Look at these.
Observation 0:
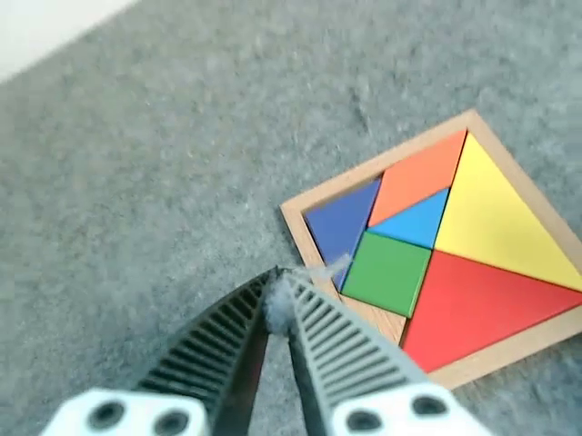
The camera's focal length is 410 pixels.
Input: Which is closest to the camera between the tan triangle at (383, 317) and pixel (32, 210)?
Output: tan triangle at (383, 317)
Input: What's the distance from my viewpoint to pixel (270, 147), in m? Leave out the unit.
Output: 0.263
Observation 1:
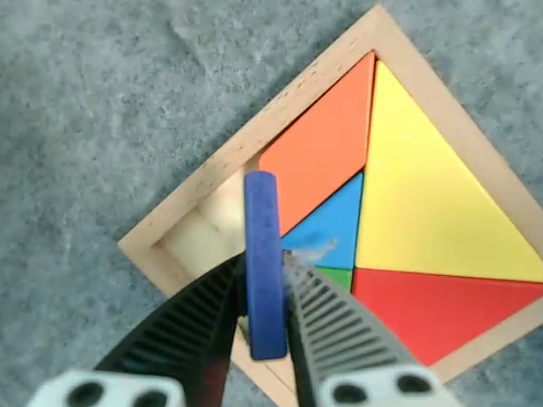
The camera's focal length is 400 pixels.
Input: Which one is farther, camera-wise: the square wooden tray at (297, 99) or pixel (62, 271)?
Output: pixel (62, 271)
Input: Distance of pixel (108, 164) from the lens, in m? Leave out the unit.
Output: 0.148
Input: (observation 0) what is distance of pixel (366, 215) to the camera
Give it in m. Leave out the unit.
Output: 0.218
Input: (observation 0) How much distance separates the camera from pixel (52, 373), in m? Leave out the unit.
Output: 0.242
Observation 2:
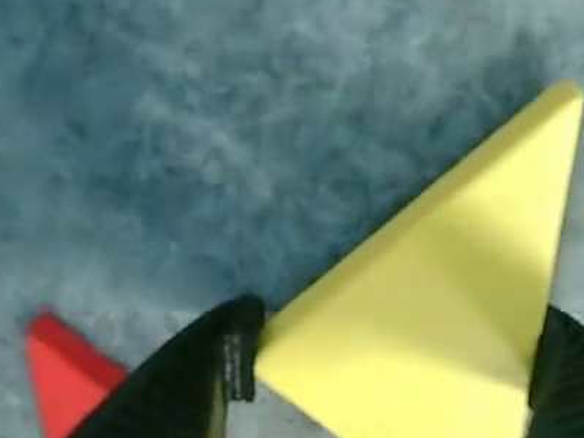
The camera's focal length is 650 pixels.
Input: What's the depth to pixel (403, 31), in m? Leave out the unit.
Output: 0.094
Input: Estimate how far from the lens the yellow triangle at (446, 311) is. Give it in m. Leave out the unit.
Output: 0.105
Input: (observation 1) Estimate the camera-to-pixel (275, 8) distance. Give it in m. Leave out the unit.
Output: 0.128
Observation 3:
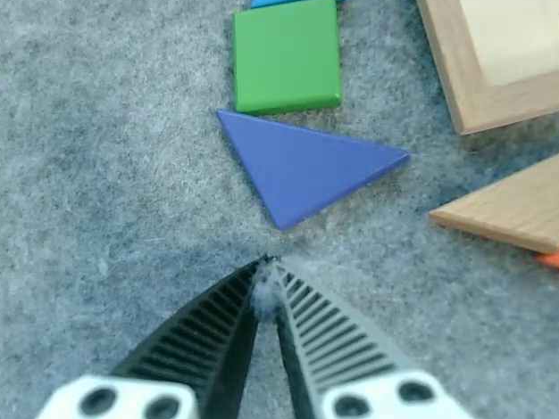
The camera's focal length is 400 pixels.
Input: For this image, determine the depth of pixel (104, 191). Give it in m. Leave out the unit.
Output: 0.149
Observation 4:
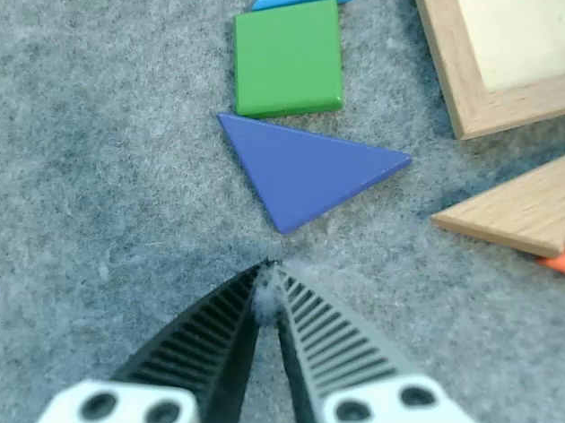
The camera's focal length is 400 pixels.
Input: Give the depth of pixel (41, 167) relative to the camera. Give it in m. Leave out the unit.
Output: 0.155
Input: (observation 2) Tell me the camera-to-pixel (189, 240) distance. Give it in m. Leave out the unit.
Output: 0.116
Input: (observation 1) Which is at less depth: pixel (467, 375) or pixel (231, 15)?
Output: pixel (231, 15)
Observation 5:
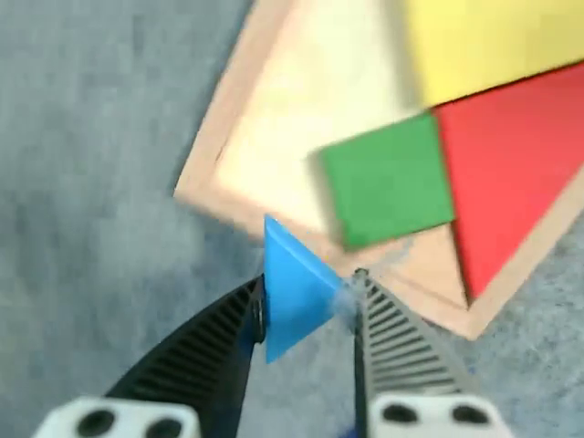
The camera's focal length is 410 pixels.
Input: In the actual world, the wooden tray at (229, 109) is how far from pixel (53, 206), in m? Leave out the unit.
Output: 0.082
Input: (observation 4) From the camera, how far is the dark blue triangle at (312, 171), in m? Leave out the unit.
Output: 0.126
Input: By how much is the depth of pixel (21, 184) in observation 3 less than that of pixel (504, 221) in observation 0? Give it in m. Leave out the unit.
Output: 0.044
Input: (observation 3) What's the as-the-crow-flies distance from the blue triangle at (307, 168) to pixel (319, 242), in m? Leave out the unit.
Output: 0.025
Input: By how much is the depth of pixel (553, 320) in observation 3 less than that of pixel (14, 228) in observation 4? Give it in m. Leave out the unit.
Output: 0.037
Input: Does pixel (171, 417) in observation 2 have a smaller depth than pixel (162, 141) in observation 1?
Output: Yes.
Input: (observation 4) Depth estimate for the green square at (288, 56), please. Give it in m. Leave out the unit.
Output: 0.130
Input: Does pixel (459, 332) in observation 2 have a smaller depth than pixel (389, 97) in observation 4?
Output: Yes.
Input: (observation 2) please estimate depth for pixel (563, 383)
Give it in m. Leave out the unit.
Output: 0.098
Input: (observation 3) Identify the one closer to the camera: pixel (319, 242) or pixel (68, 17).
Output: pixel (319, 242)
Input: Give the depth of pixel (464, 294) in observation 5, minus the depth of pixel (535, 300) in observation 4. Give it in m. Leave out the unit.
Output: 0.029
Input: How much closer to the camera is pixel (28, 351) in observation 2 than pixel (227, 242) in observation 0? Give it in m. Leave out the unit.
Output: 0.120
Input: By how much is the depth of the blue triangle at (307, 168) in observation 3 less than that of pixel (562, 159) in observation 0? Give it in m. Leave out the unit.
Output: 0.086
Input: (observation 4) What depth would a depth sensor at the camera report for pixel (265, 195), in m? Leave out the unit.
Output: 0.129
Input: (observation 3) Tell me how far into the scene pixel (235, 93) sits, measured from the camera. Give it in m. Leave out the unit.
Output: 0.134
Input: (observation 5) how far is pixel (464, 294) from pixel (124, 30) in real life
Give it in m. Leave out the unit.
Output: 0.145
